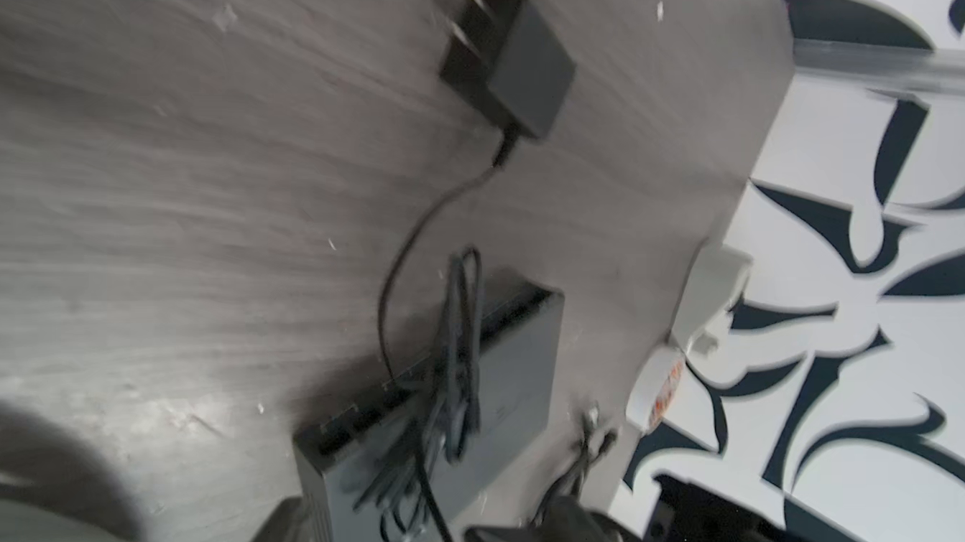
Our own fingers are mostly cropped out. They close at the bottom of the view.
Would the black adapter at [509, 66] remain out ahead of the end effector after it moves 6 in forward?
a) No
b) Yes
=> a
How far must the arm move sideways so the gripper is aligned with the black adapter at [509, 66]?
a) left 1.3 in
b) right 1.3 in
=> b
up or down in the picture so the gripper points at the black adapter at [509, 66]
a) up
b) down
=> a
